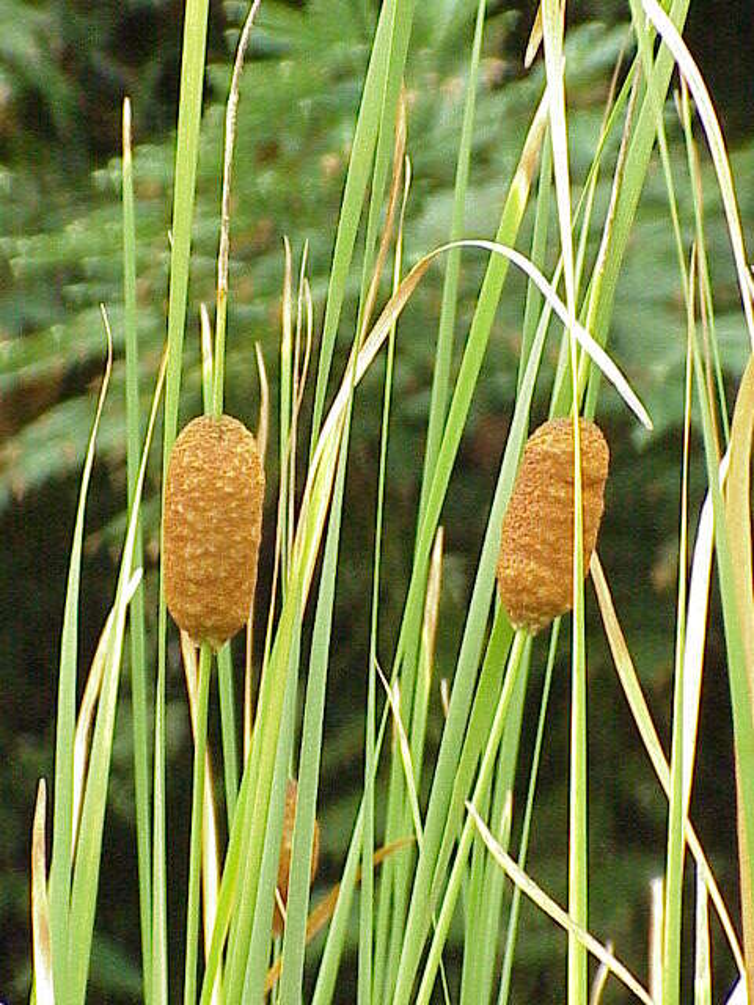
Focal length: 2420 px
In camera coordinates, the tall grass blade near (69, 729) has a depth of fifty-seven centimetres.
